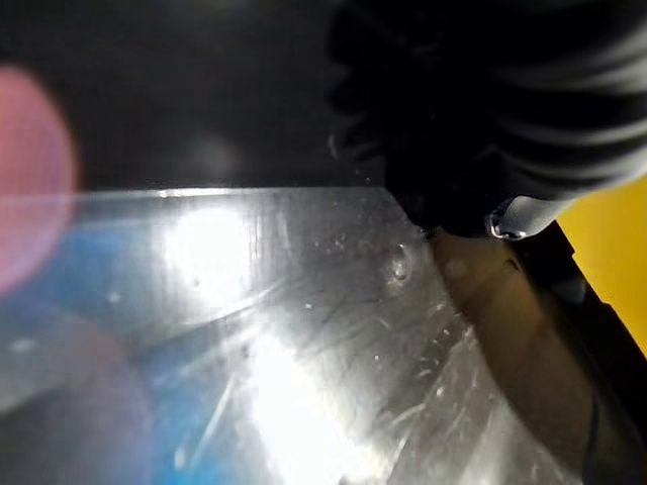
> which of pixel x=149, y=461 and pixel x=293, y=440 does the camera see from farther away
Pixel x=293, y=440.
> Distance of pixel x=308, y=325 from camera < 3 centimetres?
No.
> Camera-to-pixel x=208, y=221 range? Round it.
Around 7 centimetres.
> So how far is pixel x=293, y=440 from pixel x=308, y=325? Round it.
Around 3 centimetres.
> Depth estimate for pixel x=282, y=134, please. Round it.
Around 7 centimetres.
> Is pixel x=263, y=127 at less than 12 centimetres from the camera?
Yes.
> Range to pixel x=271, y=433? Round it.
Around 7 centimetres.
